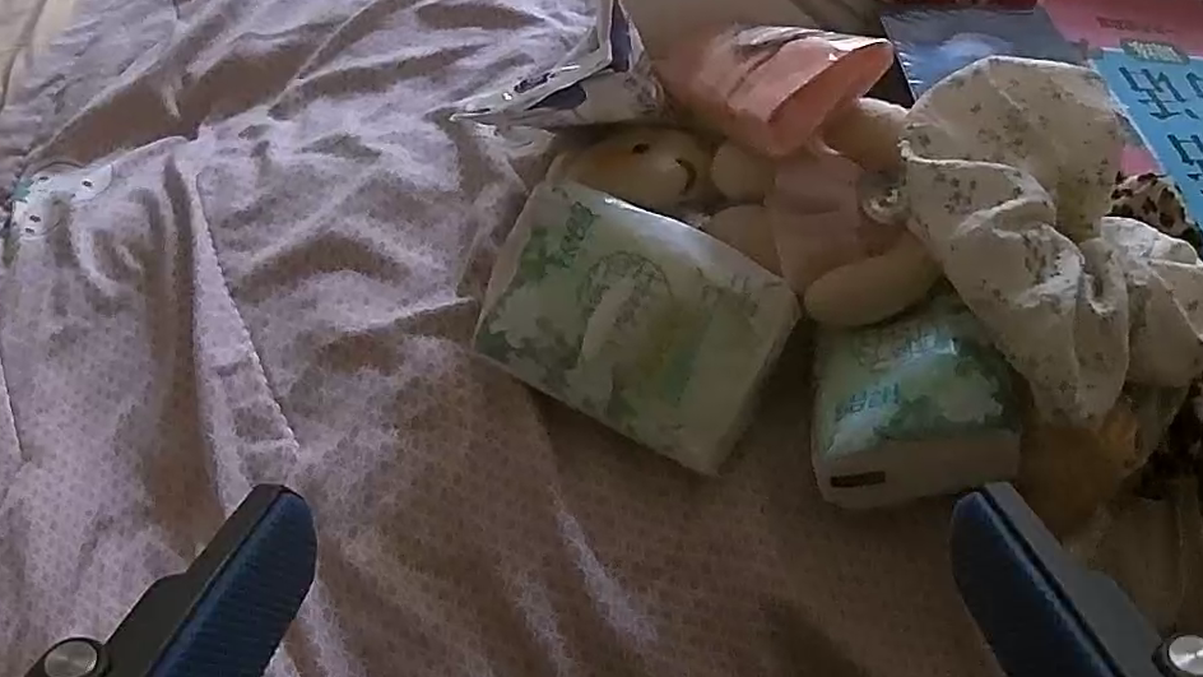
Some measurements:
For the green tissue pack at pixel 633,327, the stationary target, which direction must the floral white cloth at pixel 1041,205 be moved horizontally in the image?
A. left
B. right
A
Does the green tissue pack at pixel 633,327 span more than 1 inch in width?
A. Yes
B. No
A
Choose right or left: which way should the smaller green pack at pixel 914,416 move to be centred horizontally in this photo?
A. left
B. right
A
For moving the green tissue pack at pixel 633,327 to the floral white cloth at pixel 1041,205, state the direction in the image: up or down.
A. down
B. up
B
